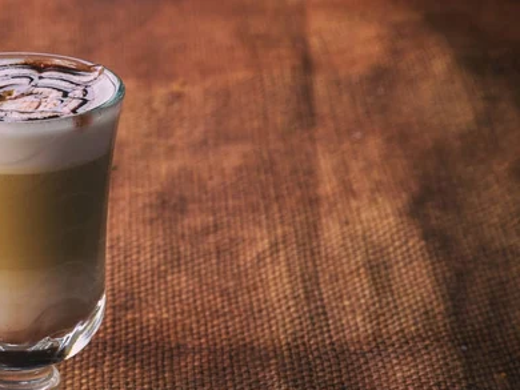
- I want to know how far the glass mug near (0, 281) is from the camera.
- Around 0.563 m.
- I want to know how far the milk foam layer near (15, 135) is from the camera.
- Around 0.533 m.
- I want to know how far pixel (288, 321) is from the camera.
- Around 0.708 m.
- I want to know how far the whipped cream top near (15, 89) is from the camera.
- Around 0.561 m.
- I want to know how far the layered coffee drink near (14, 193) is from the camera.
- Around 0.548 m.
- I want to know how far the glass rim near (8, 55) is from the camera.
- Around 0.594 m.
